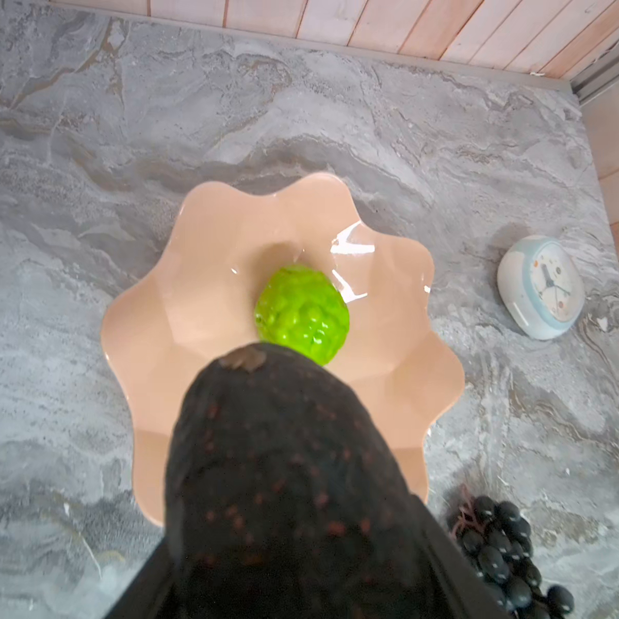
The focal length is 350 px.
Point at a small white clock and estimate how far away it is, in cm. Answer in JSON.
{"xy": [540, 284], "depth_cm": 37.1}
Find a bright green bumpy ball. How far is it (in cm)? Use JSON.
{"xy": [299, 312], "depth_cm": 22.8}
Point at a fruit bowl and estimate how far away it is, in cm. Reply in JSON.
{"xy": [179, 319], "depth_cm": 24.3}
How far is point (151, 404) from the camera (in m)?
0.216
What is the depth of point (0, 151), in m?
0.246
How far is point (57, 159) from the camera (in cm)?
25.8
